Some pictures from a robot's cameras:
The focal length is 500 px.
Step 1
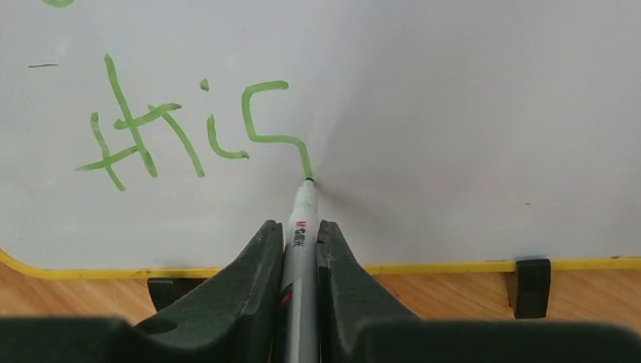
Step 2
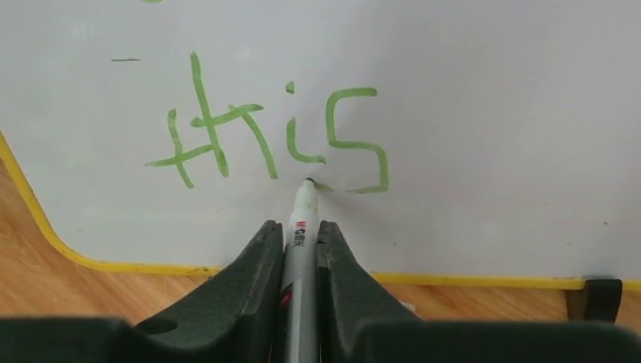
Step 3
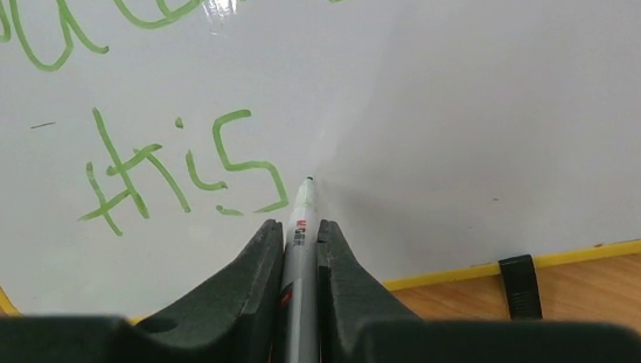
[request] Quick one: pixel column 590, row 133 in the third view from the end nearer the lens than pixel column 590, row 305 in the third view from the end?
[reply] yep
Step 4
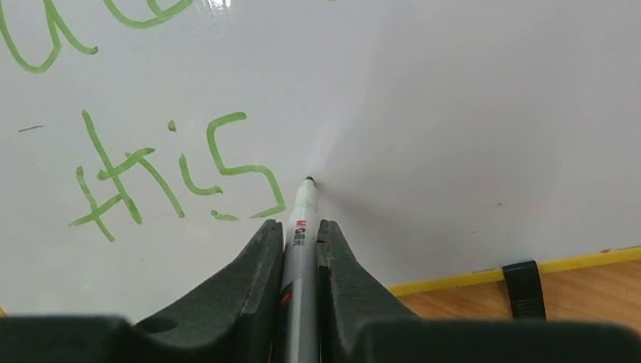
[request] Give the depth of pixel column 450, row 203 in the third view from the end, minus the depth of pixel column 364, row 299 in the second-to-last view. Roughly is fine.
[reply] 4 inches
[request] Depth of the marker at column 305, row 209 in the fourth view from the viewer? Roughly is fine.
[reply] 6 inches
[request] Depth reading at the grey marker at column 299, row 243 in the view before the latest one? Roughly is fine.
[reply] 5 inches
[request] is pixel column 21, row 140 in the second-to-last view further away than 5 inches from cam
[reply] yep
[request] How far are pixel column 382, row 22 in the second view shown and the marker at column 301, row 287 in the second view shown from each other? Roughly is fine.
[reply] 3 inches
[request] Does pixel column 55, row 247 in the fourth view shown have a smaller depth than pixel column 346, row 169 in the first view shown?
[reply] nope
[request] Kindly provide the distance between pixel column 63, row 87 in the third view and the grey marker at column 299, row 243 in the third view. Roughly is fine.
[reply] 5 inches
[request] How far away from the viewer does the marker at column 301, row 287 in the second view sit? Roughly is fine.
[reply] 4 inches
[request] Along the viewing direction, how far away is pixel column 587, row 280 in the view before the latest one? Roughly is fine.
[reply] 9 inches
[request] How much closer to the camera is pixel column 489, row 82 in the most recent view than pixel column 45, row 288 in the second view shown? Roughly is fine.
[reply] 4 inches
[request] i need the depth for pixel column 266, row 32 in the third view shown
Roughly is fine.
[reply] 7 inches
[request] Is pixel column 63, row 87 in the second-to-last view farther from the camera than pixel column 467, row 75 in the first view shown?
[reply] yep
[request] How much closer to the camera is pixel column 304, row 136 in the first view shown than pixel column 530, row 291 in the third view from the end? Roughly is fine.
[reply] 2 inches
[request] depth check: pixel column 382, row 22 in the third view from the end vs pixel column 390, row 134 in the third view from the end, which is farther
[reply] pixel column 390, row 134 in the third view from the end
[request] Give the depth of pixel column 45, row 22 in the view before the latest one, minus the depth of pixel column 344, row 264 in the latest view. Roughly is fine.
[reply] 3 inches
